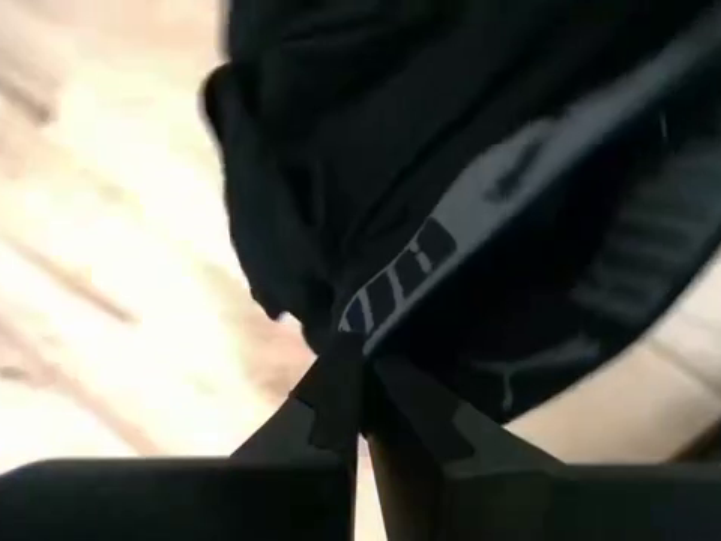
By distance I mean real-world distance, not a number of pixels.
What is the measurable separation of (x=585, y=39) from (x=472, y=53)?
36 mm

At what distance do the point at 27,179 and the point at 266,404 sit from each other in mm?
177

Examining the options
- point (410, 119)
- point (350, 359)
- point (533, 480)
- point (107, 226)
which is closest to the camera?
point (533, 480)

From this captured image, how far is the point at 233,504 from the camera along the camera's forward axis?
3.4cm

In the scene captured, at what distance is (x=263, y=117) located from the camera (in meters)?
0.199

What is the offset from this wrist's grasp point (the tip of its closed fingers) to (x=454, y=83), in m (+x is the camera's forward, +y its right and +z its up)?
(0.069, 0.033, 0.087)

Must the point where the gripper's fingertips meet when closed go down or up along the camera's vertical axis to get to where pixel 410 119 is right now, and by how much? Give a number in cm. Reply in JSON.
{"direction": "up", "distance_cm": 7.5}

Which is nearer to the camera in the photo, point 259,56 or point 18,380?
point 259,56

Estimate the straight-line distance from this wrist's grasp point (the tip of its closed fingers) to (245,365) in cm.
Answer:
15.1

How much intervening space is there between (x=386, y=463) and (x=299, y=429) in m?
0.026

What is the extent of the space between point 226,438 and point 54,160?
17.4 centimetres

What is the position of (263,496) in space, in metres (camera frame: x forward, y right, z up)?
(0.034, -0.007, -0.016)

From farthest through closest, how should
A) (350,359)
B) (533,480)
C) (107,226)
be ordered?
1. (107,226)
2. (350,359)
3. (533,480)

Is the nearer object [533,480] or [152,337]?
[533,480]

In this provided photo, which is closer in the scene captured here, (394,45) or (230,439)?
(394,45)

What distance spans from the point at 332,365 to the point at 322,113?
0.136 meters

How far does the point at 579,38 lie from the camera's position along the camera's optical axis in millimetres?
169

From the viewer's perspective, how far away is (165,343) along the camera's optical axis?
252 millimetres

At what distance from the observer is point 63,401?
0.910 feet

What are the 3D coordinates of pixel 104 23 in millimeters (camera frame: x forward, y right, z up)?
(216, -120, 116)

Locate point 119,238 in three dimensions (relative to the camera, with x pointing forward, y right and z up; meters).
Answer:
(0.242, -0.126, 0.017)

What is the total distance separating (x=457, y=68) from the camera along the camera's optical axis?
17.9cm

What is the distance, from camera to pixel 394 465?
79 mm

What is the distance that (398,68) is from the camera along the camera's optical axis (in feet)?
0.618

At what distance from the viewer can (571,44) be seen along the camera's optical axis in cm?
17.0

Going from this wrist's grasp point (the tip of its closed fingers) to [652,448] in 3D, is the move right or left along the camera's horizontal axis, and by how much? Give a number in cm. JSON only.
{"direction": "right", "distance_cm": 12.0}

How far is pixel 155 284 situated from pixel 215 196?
61 mm
